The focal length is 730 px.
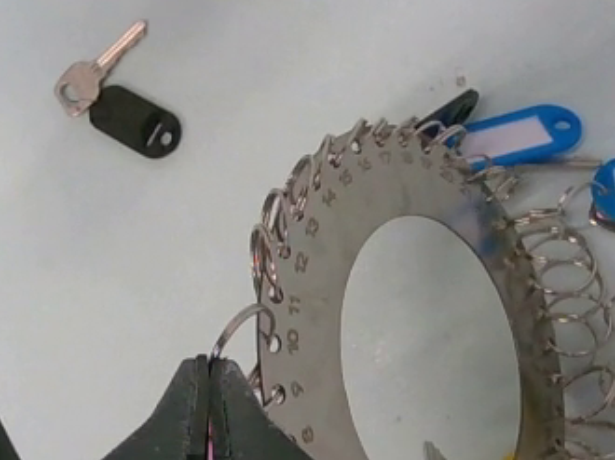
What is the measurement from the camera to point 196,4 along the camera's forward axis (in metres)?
0.323

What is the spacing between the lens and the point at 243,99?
1.014 feet

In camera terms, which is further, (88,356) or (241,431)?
(88,356)

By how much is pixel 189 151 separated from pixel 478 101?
0.386 feet

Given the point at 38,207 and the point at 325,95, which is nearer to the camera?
the point at 325,95

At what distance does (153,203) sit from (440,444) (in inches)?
6.02

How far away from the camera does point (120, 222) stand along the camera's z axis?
12.51 inches

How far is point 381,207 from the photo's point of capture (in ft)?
0.687

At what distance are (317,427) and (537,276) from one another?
115 mm

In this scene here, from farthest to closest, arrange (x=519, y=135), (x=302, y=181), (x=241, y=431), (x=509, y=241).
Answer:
1. (x=519, y=135)
2. (x=509, y=241)
3. (x=302, y=181)
4. (x=241, y=431)

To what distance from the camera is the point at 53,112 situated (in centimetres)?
33.8

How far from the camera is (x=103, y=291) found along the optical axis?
12.41 inches

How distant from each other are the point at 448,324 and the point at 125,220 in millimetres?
144

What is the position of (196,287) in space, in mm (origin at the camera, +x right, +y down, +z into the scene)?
(-47, 24, 302)

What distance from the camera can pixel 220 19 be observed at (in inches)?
12.53

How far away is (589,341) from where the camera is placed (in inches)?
10.14

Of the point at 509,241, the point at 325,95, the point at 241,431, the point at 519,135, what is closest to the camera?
the point at 241,431

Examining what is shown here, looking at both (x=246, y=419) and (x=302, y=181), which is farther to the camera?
(x=302, y=181)

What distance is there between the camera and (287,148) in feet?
0.983

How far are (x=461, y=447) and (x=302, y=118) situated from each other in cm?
14.0

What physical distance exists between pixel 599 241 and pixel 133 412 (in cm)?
19.3

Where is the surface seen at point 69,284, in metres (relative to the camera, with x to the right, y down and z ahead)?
(-0.108, 0.024, 0.321)

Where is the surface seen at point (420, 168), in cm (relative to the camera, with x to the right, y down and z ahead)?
(3.3, -1.8, 22.5)
